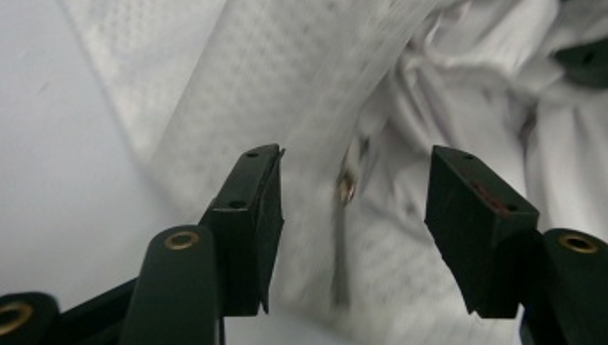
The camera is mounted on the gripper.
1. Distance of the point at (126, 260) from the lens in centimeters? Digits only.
17.1
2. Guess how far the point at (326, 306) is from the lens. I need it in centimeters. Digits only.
16.4
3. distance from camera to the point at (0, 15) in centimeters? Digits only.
20.6
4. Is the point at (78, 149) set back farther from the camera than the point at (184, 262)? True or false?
True.
